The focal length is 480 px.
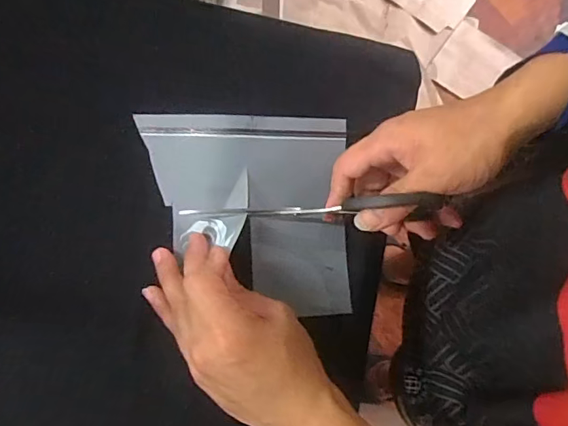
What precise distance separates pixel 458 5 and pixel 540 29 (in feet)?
0.87

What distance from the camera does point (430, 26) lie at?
4.727 feet

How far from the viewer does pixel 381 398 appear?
1.14 meters

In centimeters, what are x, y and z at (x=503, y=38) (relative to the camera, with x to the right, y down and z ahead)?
(66.6, -52.8, 147.2)

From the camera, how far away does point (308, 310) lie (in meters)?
0.37

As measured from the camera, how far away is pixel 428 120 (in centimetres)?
31.5

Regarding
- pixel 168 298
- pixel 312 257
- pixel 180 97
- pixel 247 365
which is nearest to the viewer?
pixel 247 365

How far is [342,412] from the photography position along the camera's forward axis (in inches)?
11.74

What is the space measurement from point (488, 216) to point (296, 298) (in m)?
0.15

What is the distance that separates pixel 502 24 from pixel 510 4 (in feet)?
0.27

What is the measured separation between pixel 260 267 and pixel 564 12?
158.3 cm

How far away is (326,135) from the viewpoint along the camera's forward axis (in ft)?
1.23

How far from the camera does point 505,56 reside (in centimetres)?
143.7

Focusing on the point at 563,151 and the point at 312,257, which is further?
the point at 312,257

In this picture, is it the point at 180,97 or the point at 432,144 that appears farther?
the point at 180,97

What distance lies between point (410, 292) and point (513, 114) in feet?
0.92

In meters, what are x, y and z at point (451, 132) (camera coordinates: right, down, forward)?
(0.105, -0.050, 0.303)

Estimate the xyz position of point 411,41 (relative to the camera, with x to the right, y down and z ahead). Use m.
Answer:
(0.375, -0.506, 1.431)

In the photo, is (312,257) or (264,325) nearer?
(264,325)

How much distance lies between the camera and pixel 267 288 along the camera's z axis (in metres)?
0.37

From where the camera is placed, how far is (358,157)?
0.34 metres

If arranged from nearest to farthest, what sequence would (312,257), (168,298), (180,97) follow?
(168,298) < (312,257) < (180,97)

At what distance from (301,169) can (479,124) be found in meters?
0.13
